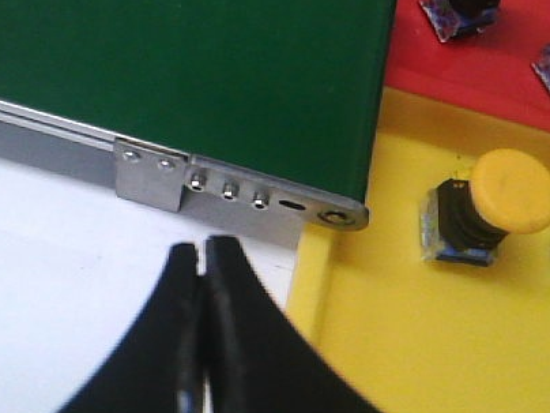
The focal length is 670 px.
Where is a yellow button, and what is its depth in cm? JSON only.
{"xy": [512, 190], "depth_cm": 28.5}
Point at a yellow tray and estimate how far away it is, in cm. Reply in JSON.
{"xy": [497, 357], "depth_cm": 32.4}
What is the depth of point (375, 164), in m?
0.367
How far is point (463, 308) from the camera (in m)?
0.333
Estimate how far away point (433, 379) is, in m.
0.317
